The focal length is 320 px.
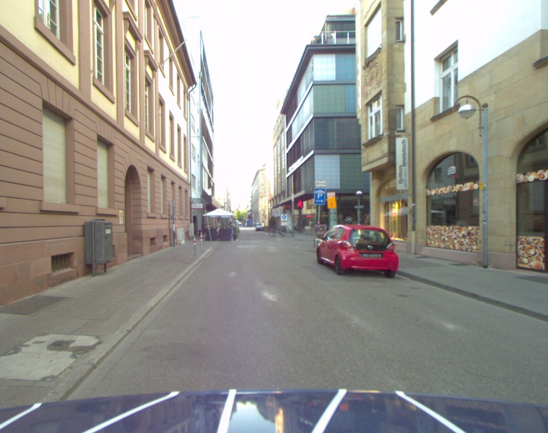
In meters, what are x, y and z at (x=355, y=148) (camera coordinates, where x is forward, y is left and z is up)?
(30.28, -6.90, 5.96)

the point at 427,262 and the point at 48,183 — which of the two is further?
the point at 427,262

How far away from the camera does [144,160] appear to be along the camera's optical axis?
13895mm

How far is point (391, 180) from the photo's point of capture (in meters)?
16.1

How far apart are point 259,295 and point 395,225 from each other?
11360 millimetres

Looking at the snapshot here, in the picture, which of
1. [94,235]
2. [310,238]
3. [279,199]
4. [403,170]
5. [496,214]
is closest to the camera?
[94,235]

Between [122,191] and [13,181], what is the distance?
5733 millimetres

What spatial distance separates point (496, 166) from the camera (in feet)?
32.6

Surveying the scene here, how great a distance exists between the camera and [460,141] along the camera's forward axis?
1135 centimetres

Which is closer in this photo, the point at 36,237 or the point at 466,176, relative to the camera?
the point at 36,237

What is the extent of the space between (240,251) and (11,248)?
13.1 m

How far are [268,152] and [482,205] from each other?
2600 inches

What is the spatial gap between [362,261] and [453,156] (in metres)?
5.49

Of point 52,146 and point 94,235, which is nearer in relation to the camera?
point 52,146

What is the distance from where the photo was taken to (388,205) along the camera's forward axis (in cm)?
1760

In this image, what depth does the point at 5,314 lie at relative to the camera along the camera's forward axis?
16.4 feet

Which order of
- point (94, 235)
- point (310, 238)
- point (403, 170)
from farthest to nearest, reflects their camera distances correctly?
point (310, 238) → point (403, 170) → point (94, 235)

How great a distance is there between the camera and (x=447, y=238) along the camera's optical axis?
12.3 metres

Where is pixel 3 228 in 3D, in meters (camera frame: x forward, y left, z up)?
(5.13, 4.75, -0.20)

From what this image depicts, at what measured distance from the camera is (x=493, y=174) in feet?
32.9

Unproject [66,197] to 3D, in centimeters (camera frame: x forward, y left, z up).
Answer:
(745, 515, 47)

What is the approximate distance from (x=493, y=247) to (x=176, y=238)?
54.2 ft

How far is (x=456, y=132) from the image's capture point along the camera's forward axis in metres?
11.5
